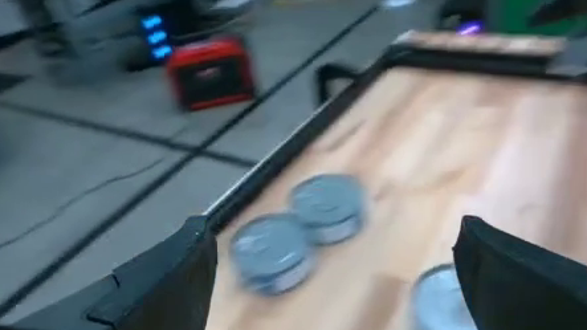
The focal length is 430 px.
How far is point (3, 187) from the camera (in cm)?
246.0
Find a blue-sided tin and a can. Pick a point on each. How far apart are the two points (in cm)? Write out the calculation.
Blue-sided tin: pixel (445, 326), depth ≈ 34.7 cm
Can: pixel (327, 199), depth ≈ 50.1 cm
Gap in the image plane ≈ 12.4 cm
Depth gap = 50.1 - 34.7 = 15.4 cm
Distance = √(gap in the image plane² + depth gap²) = √(12.4² + 15.4²) = 19.8 cm
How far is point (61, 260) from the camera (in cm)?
186.6
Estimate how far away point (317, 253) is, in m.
0.48
